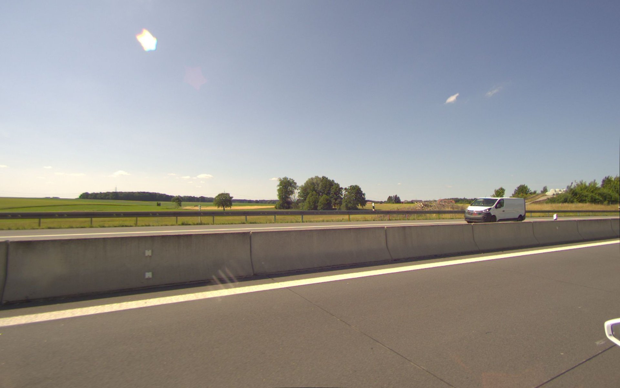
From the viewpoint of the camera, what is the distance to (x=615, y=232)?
14.9 meters

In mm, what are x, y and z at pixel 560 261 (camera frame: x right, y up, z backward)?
(5987, -1518, -7681)

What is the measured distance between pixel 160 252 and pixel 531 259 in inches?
332

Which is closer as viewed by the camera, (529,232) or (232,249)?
(232,249)

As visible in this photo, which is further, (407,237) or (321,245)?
(407,237)

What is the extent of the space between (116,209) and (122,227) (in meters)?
1.99

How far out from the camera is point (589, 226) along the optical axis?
550 inches

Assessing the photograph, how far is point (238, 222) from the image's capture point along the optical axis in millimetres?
18035

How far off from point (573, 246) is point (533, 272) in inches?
201

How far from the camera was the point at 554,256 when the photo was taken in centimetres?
834

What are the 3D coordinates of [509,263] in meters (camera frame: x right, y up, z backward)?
(4.68, -1.52, -7.57)

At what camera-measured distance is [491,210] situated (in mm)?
23325

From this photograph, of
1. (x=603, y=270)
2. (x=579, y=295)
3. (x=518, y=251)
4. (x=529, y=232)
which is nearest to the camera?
(x=579, y=295)

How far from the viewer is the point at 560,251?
30.2ft

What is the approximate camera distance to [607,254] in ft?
28.8

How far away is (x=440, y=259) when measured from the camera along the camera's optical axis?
7.73m

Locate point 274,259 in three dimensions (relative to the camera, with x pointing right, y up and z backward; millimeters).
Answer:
(-755, -1203, -6297)

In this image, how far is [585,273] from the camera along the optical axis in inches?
262

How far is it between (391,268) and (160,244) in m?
4.47

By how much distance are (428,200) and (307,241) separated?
50429mm

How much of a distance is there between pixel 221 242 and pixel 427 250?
538 cm

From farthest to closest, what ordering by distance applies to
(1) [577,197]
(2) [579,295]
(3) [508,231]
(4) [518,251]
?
(1) [577,197] > (3) [508,231] > (4) [518,251] > (2) [579,295]

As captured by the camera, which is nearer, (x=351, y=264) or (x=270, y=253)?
(x=270, y=253)
